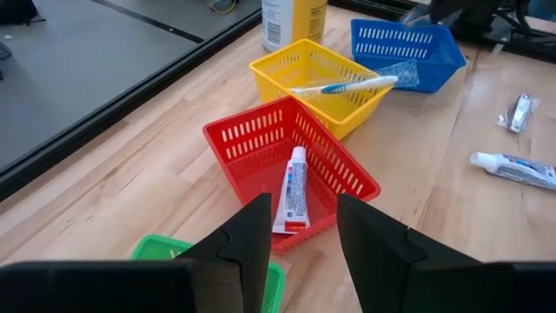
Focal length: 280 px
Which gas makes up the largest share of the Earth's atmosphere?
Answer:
Nitrogen
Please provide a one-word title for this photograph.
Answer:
Sorting
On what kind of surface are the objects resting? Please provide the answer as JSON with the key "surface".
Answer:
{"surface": "light wooden tabletop"}
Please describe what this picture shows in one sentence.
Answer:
A dark gripper is positioned above a table with several colourful plastic baskets, some of which hold toiletries such as a tube and a wrapped toothbrush.
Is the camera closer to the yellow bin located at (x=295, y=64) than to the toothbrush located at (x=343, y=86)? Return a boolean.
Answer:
False
